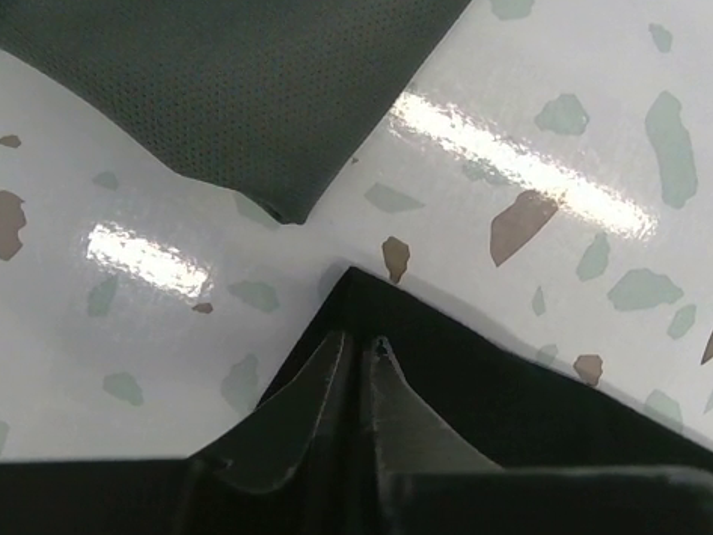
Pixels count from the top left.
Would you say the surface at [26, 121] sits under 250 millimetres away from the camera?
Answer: yep
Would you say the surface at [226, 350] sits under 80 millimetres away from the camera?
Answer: nope
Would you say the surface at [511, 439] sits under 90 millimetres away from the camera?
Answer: nope
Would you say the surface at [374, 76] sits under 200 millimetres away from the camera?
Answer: yep
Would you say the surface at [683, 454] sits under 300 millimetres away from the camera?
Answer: yep
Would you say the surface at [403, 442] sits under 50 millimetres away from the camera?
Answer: nope
